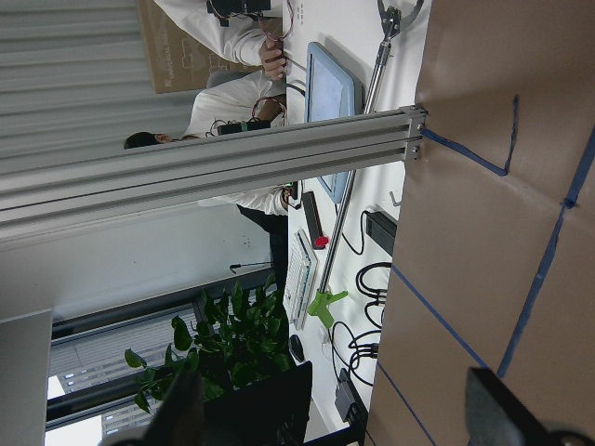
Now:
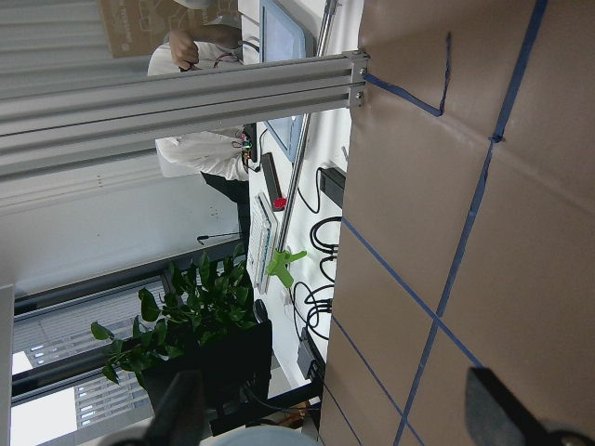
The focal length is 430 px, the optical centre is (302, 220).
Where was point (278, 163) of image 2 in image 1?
[320, 202]
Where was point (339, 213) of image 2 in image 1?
[387, 259]
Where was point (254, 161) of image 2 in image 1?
[294, 198]
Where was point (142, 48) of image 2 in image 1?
[184, 84]
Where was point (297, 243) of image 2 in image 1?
[338, 283]
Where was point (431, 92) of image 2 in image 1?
[496, 152]
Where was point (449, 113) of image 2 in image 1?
[515, 174]
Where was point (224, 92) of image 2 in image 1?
[286, 150]
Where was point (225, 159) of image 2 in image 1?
[263, 194]
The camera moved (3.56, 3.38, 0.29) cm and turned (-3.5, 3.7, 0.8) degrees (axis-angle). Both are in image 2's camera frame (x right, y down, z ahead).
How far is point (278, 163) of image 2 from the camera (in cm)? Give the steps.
In image 1: (320, 202)
Lens distortion: small
With the camera's turn undone = (320, 202) rotated by (3.5, -3.7, -0.8) degrees = (292, 176)
Parallax in x = 292 - 278 = 14 px
Pixels from centre = 292 - 302 = -10 px
Depth = (focal length · move right - pixels from centre · move ahead) / parallax = (430 · 3.56 - (-10) · 0.29) / 14 = (1530.8 - (-2.9)) / 14 = 1533.7 / 14 = 109.5 cm
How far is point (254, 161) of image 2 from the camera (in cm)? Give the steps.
In image 1: (294, 198)
Lens distortion: small
With the camera's turn undone = (294, 198) rotated by (3.5, -3.7, -0.8) degrees = (266, 172)
Parallax in x = 266 - 254 = 12 px
Pixels from centre = 266 - 302 = -36 px
Depth = (focal length · move right - pixels from centre · move ahead) / parallax = (430 · 3.56 - (-36) · 0.29) / 12 = (1530.8 - (-10.44)) / 12 = 1541.24 / 12 = 128.4 cm
